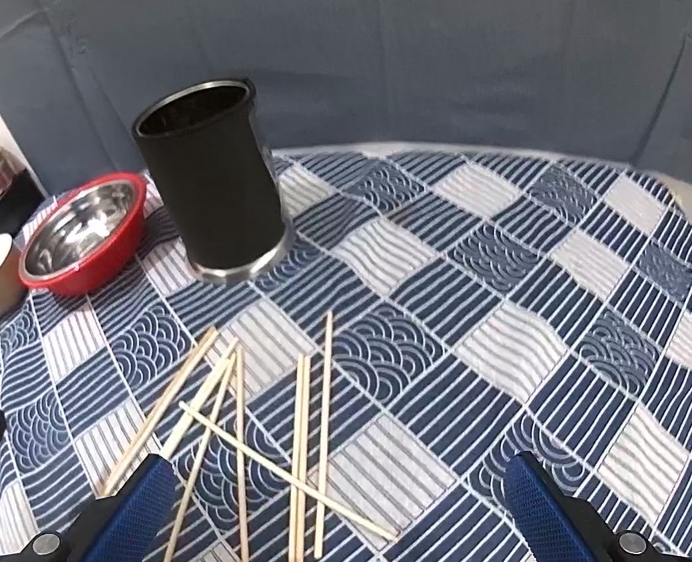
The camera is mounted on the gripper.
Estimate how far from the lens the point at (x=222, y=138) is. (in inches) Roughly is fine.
11 in.
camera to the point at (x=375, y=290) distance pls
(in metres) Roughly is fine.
0.36 m.
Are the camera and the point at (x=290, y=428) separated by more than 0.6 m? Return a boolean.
False
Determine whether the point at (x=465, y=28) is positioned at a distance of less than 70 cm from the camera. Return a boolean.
True
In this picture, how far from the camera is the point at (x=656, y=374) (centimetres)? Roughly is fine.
28 cm.
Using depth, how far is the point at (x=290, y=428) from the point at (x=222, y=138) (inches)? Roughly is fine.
9 in.
